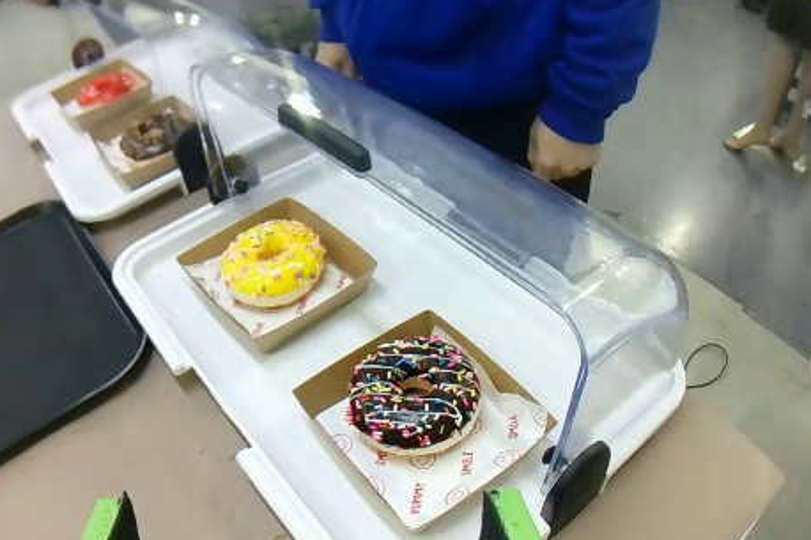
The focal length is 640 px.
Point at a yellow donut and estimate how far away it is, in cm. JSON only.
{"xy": [275, 261], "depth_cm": 55.5}
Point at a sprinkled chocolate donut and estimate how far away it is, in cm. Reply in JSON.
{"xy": [413, 390], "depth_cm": 44.1}
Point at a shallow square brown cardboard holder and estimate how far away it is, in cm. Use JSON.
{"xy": [346, 255], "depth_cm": 56.3}
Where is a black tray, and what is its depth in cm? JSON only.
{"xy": [13, 331], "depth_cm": 58.2}
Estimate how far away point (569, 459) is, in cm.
36.1
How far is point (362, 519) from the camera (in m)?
0.415
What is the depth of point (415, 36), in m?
0.685
